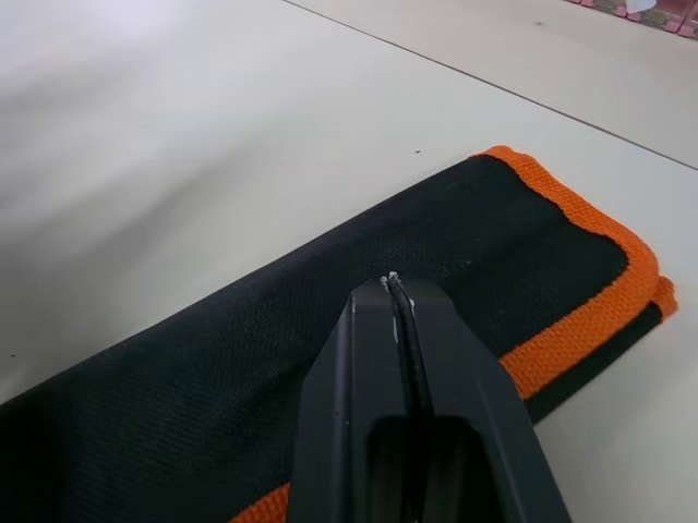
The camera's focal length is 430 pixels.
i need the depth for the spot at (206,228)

Approx. 5.5 inches.

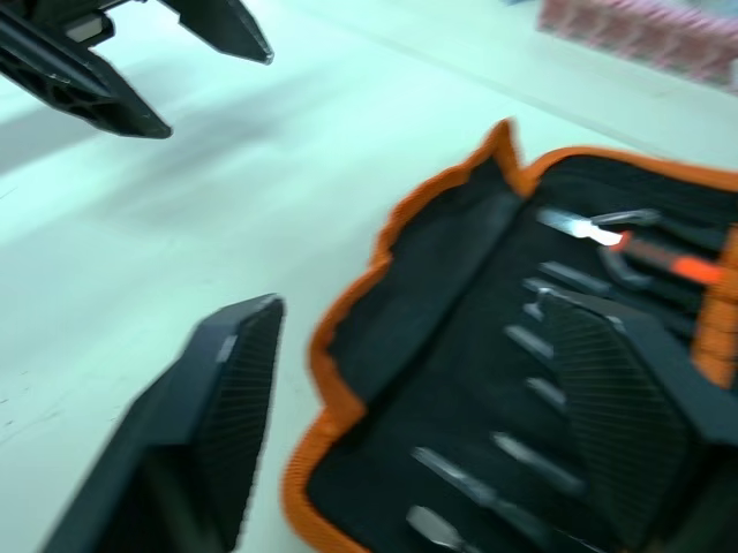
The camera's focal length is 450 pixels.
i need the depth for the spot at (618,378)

Approx. 2.8 inches.

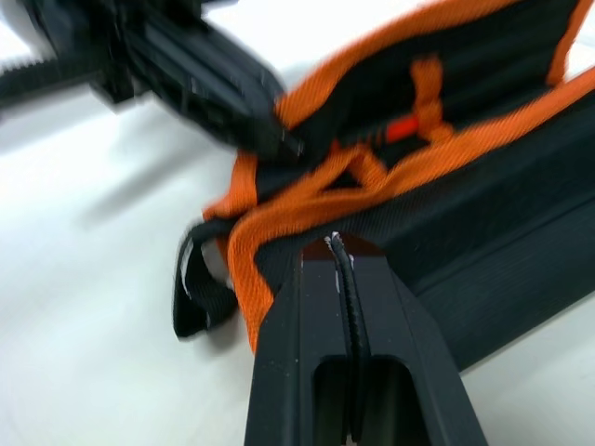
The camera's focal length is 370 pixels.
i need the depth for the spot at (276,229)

Approx. 4.9 inches.

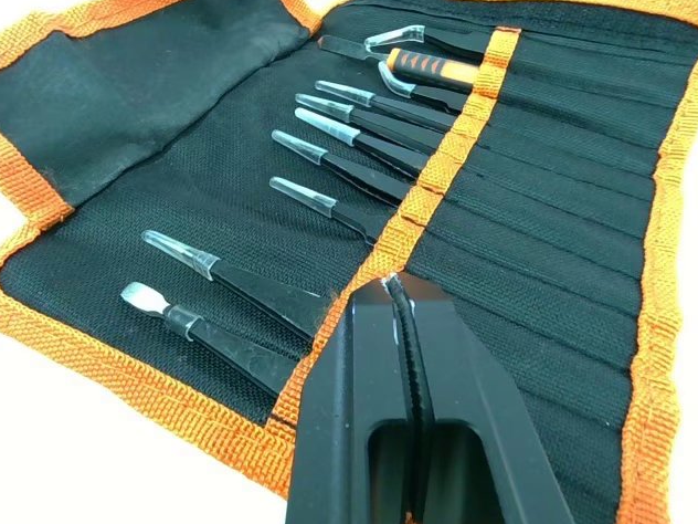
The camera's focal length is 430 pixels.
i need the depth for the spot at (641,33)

Approx. 6.5 inches.

